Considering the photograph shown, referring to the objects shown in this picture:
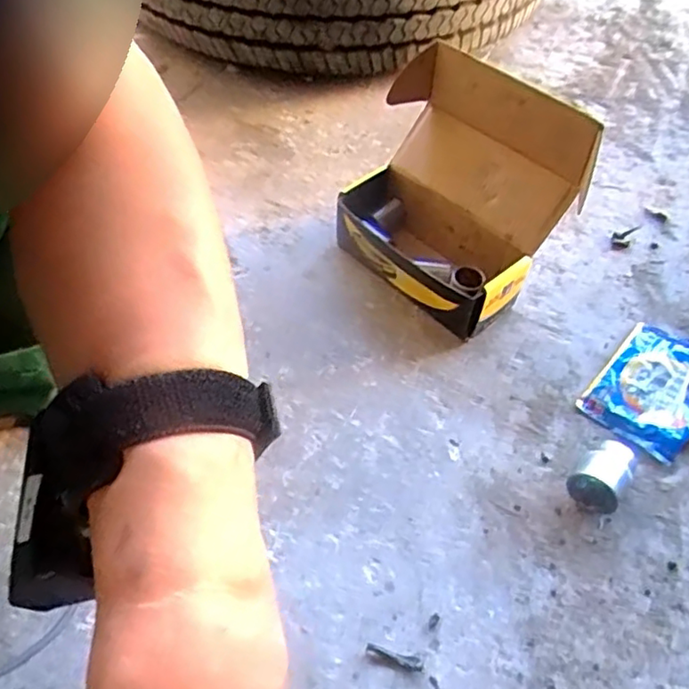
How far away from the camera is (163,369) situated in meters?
0.197

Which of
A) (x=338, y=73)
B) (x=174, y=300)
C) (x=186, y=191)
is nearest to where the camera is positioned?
(x=174, y=300)

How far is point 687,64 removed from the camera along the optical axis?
85.9 centimetres

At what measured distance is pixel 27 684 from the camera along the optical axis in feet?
1.322

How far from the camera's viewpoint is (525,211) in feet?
1.770

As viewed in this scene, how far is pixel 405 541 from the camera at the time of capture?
464mm

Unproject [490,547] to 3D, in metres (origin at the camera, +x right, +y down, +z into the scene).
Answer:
(0.107, 0.149, 0.462)

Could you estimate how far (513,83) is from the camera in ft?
1.688

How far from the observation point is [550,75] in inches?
32.88

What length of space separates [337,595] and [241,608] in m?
0.280

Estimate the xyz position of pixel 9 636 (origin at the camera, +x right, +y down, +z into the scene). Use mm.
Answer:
(-222, 193, 418)

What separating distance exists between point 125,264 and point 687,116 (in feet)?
2.629

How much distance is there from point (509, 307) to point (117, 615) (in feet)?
1.576

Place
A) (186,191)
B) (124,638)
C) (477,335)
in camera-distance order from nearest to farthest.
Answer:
(124,638) → (186,191) → (477,335)

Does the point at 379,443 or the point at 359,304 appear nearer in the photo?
the point at 379,443

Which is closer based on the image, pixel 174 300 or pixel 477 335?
pixel 174 300

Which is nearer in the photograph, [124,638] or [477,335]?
[124,638]

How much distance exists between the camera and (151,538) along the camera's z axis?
0.567ft

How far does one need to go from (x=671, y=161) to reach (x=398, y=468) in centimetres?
51.4

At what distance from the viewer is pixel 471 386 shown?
542 millimetres

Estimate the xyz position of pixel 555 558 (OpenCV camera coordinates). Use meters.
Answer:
(0.153, 0.156, 0.459)

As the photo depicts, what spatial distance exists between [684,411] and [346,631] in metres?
0.328

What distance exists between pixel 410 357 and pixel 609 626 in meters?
0.254
